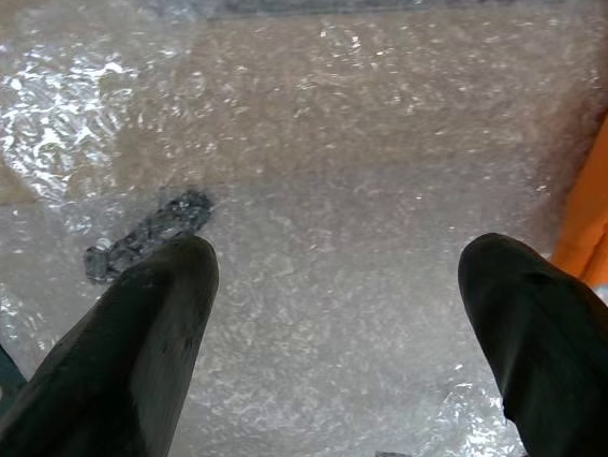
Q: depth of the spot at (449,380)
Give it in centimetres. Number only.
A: 23.7
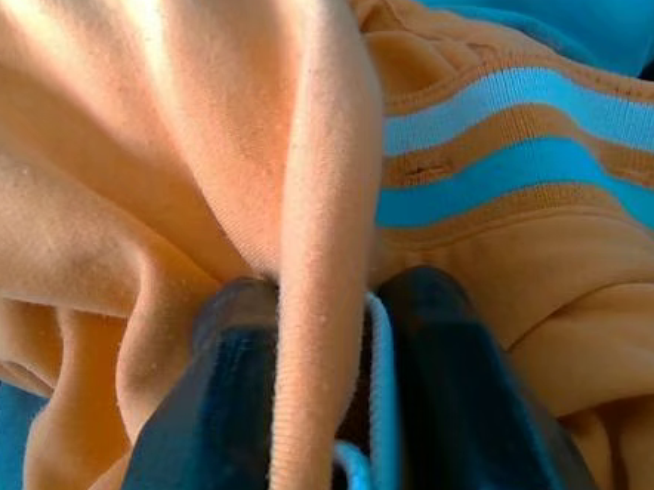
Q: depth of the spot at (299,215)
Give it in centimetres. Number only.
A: 6.7
